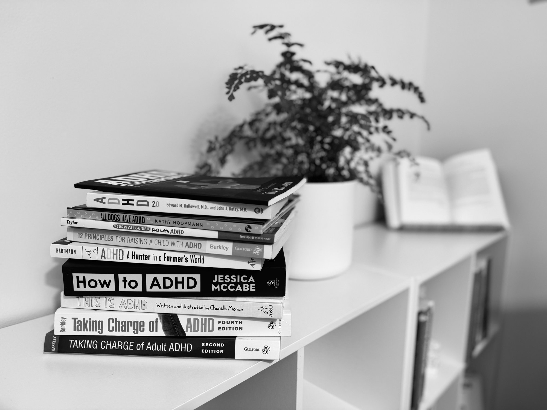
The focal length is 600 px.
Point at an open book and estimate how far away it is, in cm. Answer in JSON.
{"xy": [444, 193], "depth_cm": 113.2}
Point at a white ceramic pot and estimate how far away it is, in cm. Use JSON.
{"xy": [322, 230], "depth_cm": 76.1}
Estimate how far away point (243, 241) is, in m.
0.58
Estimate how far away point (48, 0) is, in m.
0.64
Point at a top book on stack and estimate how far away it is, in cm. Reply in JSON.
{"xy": [192, 194], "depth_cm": 57.8}
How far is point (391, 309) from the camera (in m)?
0.80
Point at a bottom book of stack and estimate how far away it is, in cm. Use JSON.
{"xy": [166, 333], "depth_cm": 59.3}
